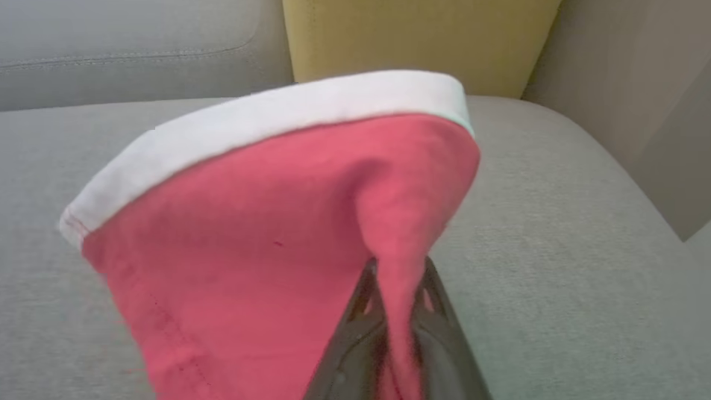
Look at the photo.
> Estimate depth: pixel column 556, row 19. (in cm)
43.7 cm.
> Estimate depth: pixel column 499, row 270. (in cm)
21.9 cm.
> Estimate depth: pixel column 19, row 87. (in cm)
44.6 cm.
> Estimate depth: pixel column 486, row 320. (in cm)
19.6 cm.
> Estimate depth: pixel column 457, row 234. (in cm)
23.5 cm.
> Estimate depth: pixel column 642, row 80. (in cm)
34.2 cm.
